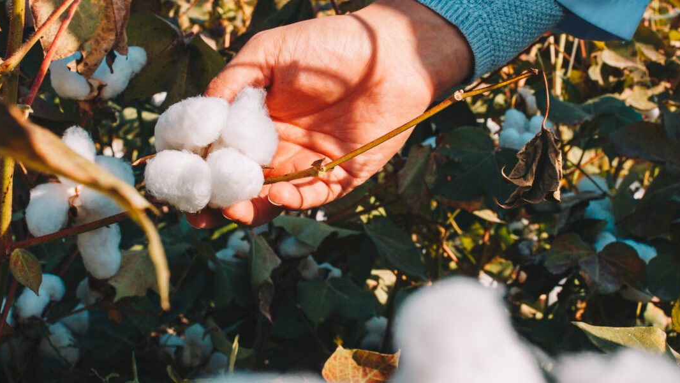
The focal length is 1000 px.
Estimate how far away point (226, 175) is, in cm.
57.8
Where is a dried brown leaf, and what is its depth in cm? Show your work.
Location: (537, 172)
Edges: (522, 204), (553, 133)
Size in pixels = √((553 − 522)² + (204 − 133)²) = 77 px
True size ≈ 4.7 cm
Depth = focal length × true size ÷ size in pixels = 1000 × 4.7 ÷ 77 = 61.0 cm
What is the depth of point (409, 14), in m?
0.772
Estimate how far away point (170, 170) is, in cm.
56.6
